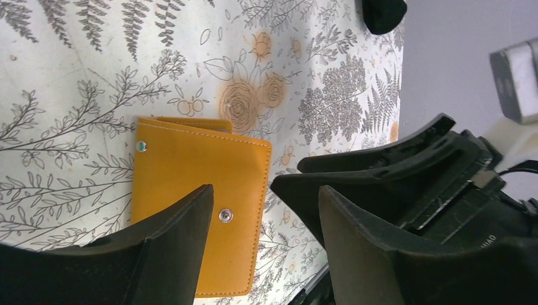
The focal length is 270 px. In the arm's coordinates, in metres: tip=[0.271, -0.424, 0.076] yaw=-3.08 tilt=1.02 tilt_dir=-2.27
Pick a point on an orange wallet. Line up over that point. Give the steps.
Orange wallet: at (191, 155)
Going straight down, the gripper lands at: (243, 182)
Offset right in the image: about -0.022 m
Offset up in the image: about 0.017 m
Image right, in the arm's axes = (cos(yaw), sin(yaw)) = (cos(-3.08), sin(-3.08)) = (-0.998, -0.062)
Image up, in the arm's axes = (-sin(yaw), cos(yaw)) = (0.062, -0.998)
Move = offset right * image right + offset up * image up = -0.022 * (-0.998, -0.062) + 0.017 * (0.062, -0.998) = (0.023, -0.016) m
New position = tip + move = (0.271, -0.424) + (0.023, -0.016) = (0.294, -0.440) m
Distance to move = sqrt(0.023^2 + (-0.016)^2) = 0.028 m
Lined up before the move (within 0.02 m)? 0.028 >= 0.02, so no
